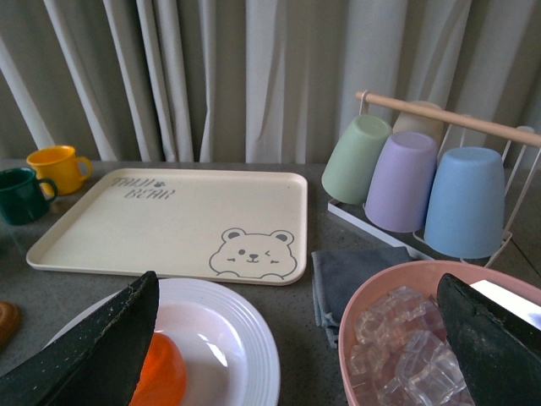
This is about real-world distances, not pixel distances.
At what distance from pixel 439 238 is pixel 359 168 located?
4.86 inches

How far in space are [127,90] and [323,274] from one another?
1.589ft

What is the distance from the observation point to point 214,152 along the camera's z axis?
0.689 meters

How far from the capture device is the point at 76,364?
0.064 meters

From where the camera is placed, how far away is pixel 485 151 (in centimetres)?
34.5

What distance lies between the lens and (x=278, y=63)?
0.546 meters

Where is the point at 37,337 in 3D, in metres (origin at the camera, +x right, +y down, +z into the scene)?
(-0.247, 0.139, 0.354)

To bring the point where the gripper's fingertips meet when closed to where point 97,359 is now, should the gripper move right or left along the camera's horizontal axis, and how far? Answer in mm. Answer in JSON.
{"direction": "left", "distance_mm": 44}

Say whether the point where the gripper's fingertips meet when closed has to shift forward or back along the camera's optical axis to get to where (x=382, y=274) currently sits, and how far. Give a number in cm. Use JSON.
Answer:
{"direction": "forward", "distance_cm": 18.5}

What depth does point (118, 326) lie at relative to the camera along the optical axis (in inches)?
3.02

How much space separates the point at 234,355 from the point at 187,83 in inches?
19.11

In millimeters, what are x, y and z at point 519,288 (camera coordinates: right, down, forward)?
(209, 69, 279)

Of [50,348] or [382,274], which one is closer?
[50,348]

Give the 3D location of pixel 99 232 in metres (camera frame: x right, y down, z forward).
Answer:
(-0.257, 0.038, 0.502)

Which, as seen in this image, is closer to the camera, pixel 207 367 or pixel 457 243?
pixel 207 367

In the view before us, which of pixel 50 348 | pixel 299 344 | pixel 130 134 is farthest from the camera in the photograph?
pixel 130 134

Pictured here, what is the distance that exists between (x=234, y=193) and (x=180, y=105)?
199mm

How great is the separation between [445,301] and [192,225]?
445mm

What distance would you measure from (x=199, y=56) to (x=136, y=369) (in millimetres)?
587

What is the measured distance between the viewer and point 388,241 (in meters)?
0.457

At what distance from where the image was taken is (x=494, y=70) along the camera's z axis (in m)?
0.539

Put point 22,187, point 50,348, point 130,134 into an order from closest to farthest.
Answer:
point 50,348
point 22,187
point 130,134

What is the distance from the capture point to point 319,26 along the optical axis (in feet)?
1.769

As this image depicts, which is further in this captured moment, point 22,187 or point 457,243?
point 22,187

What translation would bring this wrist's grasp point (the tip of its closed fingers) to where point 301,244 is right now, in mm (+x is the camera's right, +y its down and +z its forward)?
(34, 30, 360)

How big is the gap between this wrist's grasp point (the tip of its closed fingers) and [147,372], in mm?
208

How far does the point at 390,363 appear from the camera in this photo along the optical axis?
0.258 m
